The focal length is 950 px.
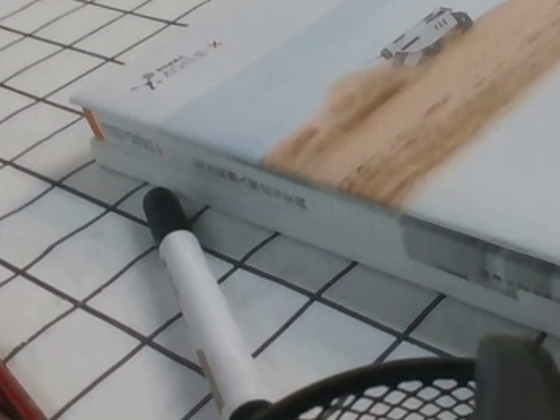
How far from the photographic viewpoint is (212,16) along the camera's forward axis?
0.476 meters

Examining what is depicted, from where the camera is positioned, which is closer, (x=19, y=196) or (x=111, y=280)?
(x=111, y=280)

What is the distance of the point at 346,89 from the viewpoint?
39.3 centimetres

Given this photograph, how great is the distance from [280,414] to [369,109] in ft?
0.724

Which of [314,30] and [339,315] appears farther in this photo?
[314,30]

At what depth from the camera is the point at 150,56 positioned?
452 millimetres

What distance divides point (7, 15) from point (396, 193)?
1.288 feet

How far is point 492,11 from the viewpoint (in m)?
0.426

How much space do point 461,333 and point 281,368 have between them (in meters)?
0.061

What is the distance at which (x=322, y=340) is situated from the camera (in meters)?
0.325

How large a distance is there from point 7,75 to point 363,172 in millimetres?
290

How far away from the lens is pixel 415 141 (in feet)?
1.148

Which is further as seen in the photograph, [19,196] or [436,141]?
[19,196]

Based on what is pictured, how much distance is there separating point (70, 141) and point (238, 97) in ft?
0.371

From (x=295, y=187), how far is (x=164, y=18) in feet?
0.859

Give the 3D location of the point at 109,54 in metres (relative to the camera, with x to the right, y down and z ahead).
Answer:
(-0.097, -0.089, 0.551)

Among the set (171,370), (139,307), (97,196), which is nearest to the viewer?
(171,370)

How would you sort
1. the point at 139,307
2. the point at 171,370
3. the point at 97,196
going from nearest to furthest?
the point at 171,370
the point at 139,307
the point at 97,196

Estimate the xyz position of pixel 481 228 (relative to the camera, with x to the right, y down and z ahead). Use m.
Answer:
(0.064, 0.006, 0.302)

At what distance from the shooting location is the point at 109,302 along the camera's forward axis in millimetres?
365

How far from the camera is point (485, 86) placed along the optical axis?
0.373 meters

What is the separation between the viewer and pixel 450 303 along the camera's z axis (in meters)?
0.326

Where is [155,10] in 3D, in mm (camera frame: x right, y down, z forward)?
(-76, -123, 593)
